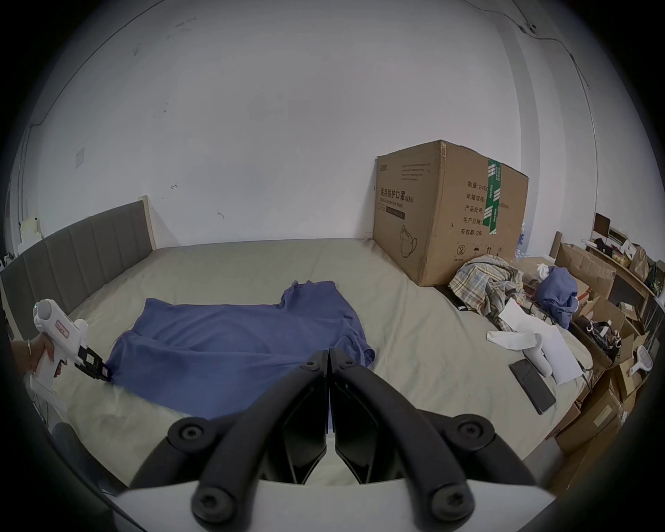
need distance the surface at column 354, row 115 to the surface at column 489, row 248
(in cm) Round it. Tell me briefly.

Roughly 94cm.

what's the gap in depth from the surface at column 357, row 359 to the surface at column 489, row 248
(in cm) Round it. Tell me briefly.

Approximately 26cm.

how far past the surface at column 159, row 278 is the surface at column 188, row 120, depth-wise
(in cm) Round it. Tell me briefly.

It's 13cm deeper.

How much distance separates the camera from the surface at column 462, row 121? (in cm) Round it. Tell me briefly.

Roughly 88cm.

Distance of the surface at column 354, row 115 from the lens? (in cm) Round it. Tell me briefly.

I'd estimate 87cm.

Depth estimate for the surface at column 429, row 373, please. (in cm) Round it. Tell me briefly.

It's 32cm away.

